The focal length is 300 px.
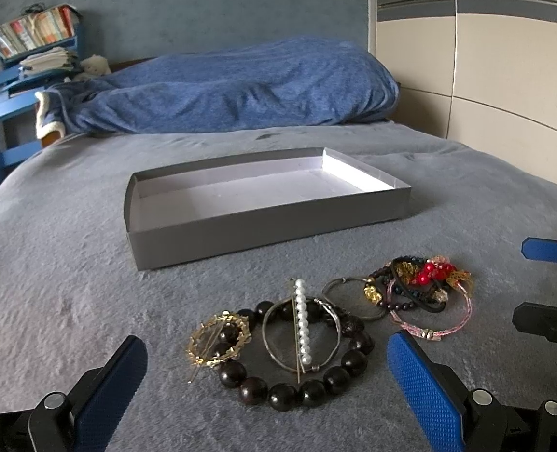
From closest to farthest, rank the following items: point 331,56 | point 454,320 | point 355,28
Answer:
point 454,320
point 331,56
point 355,28

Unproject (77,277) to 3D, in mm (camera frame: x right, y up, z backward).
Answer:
(-173, -41, -212)

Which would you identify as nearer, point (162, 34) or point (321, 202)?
point (321, 202)

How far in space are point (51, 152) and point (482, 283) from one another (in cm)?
88.5

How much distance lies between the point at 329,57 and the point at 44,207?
1.12 meters

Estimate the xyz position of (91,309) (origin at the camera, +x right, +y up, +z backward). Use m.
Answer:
(-0.137, -0.058, -0.181)

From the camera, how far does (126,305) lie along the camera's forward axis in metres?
0.19

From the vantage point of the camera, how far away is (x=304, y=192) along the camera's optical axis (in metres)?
0.38

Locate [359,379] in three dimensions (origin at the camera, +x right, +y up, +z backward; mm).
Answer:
(44, -80, -138)

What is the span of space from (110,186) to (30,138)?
161.5cm

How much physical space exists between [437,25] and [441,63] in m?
0.26

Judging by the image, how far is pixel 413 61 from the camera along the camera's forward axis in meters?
1.53

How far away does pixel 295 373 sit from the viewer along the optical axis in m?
0.14

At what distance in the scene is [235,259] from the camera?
242 mm

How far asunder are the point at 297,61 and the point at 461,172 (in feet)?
2.80

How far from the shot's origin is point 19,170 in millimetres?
477

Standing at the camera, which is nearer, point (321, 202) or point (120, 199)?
point (321, 202)

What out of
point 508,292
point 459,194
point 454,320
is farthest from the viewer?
point 459,194

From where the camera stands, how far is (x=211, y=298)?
7.83 inches

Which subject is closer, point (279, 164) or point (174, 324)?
point (174, 324)

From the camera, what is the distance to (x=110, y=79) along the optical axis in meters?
1.06

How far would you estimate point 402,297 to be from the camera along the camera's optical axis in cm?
20.0

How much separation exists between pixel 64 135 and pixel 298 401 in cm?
108.2
